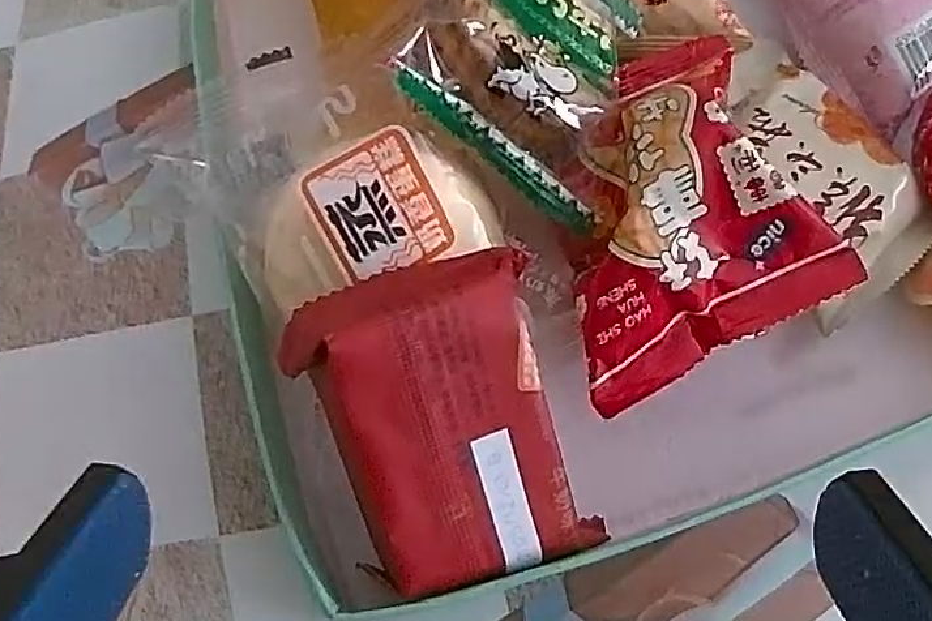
Turn this picture upside down. Is the red packet at x=420, y=362 then on the left or right of the red candy at x=718, y=249? Return JSON.
Answer: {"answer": "right"}
If the red candy at x=718, y=249 were turned to face the red packet at x=420, y=362, would it be facing to the right or left in the photo? Return JSON.
Answer: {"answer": "left"}
